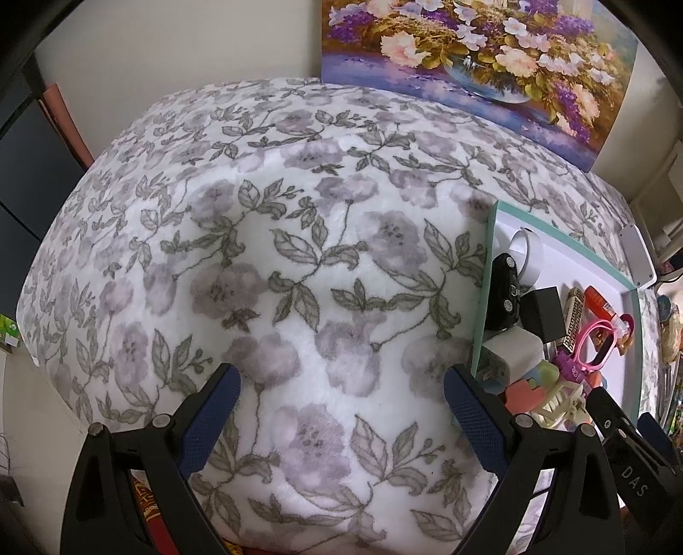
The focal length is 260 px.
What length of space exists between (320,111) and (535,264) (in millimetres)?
369

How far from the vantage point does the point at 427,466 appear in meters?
0.17

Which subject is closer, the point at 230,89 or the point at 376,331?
the point at 376,331

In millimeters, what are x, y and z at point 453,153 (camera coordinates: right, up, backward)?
(155, 192, -299)

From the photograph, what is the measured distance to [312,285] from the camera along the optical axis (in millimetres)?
229

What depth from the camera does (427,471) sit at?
6.56 inches

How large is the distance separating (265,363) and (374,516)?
158 millimetres

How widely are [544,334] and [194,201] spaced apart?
401 mm

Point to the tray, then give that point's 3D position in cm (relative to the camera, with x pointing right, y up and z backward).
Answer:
[480,325], at (11.3, -2.6, -18.9)

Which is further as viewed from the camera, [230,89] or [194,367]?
[230,89]

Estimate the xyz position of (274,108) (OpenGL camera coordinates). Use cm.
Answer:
(-11.3, 31.5, -35.6)

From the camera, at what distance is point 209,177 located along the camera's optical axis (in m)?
0.28

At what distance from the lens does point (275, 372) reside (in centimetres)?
20.0

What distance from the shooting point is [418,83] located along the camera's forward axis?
1.140ft

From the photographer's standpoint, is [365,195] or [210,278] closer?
[210,278]

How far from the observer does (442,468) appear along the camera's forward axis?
0.548 ft

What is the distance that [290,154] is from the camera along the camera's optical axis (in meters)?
0.29
